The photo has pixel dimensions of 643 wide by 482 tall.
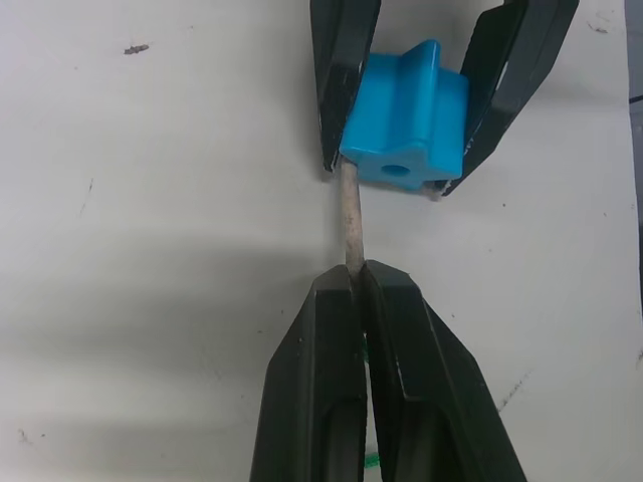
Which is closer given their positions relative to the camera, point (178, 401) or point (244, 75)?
point (178, 401)

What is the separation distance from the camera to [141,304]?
107mm

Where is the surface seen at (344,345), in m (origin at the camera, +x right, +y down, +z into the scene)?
(0.004, 0.017, 0.064)

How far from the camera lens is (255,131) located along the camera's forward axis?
0.121m

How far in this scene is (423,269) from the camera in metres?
0.116

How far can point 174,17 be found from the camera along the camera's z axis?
0.128m

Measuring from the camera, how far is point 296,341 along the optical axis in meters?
0.070

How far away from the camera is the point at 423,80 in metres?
0.095

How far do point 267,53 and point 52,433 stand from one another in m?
0.124

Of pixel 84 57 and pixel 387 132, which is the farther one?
pixel 84 57

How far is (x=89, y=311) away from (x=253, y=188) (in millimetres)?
56

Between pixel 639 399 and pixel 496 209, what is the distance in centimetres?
6.8

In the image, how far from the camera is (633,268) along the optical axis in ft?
0.400

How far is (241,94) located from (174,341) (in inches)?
3.00

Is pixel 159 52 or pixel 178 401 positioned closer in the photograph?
pixel 178 401

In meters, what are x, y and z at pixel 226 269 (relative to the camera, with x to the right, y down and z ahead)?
(-0.027, 0.008, 0.111)

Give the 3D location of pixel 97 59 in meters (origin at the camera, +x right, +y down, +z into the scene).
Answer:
(-0.070, -0.057, 0.123)

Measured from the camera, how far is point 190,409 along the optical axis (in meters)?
0.102

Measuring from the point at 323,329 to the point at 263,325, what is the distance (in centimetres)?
4.5

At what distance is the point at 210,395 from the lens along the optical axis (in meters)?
0.103

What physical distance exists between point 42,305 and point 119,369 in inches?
1.08
